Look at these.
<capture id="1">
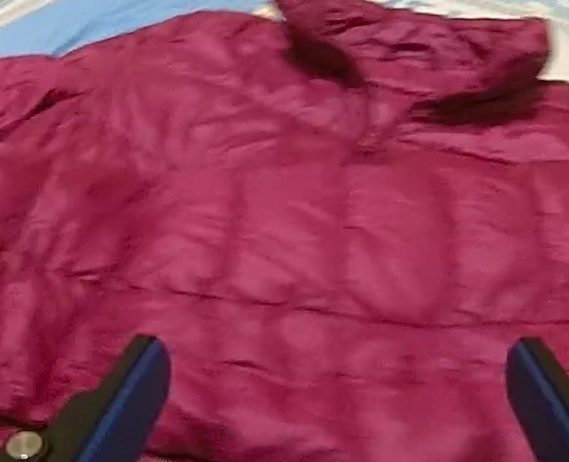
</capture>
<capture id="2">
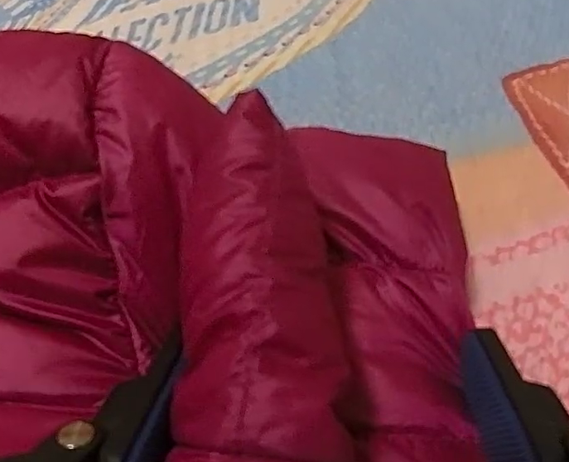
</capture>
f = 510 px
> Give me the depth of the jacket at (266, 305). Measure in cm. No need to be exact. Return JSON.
{"result_cm": 9}
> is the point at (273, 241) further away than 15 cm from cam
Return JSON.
{"result": false}
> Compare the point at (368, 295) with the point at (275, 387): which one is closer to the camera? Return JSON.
{"result": "point at (275, 387)"}
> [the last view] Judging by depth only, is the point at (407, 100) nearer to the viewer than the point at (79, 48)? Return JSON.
{"result": false}
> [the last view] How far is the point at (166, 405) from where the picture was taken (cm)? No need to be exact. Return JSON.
{"result_cm": 9}
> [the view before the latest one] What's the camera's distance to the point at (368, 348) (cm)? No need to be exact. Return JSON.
{"result_cm": 17}
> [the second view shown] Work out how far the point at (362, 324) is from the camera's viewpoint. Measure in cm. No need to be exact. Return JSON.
{"result_cm": 11}
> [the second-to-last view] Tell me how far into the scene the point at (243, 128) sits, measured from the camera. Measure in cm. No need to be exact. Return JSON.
{"result_cm": 25}
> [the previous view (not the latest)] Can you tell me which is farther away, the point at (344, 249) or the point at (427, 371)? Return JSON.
{"result": "point at (344, 249)"}
